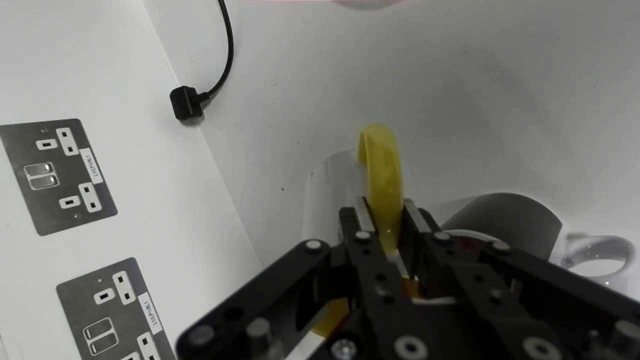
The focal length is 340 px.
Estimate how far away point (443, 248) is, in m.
0.121
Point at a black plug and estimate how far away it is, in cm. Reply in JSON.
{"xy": [185, 98], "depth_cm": 51.6}
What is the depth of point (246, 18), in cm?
44.3
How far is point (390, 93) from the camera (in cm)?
33.4
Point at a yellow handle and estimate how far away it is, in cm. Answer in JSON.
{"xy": [378, 156], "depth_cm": 16.1}
